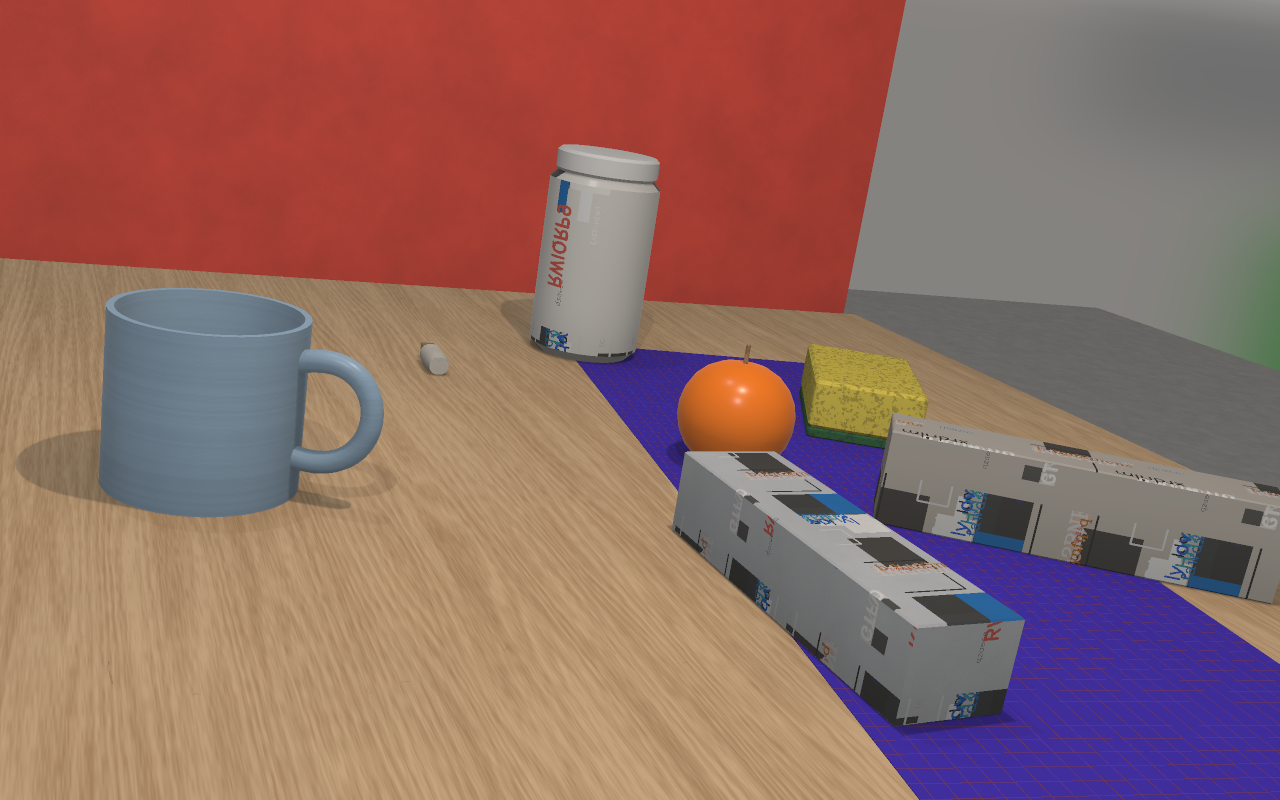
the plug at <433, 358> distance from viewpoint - 0.78 m.
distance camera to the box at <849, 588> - 0.47 m.
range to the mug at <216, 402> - 0.51 m.
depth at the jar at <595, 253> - 0.84 m.
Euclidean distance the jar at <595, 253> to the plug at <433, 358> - 0.14 m.
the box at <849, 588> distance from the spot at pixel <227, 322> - 0.31 m.
